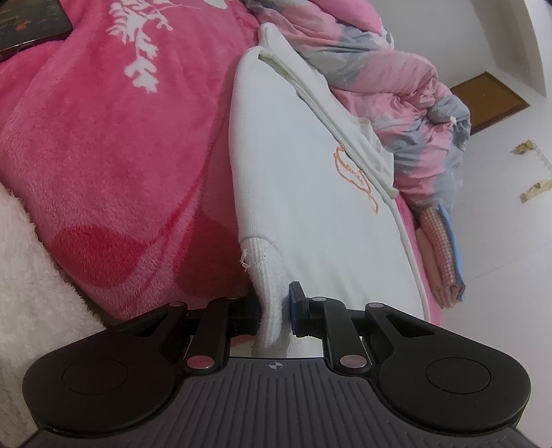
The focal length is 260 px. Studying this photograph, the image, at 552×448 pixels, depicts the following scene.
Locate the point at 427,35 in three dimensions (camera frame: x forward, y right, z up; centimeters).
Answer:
(172.3, 151.6, 192.6)

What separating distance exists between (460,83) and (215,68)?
3198mm

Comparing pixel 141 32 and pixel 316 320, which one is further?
pixel 141 32

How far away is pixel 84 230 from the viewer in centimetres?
9.7

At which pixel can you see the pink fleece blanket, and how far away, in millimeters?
(104, 155), 103 millimeters

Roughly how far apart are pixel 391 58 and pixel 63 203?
2.382ft

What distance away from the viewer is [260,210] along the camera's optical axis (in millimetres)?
135

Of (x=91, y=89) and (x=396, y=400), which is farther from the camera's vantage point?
(x=91, y=89)

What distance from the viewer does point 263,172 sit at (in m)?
0.16

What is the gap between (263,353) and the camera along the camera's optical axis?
0.11m

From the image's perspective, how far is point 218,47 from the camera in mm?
219

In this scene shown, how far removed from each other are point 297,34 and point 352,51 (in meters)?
0.14

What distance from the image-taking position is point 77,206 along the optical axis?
9.3 centimetres

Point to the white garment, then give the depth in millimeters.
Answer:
(297, 179), 226 millimeters

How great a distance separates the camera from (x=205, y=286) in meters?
0.14

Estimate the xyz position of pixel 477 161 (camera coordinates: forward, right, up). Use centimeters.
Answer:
(162.6, 167.3, 54.3)

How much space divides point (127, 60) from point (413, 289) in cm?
50.9

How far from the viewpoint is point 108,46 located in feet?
0.35

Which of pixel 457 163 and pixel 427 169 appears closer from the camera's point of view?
pixel 427 169
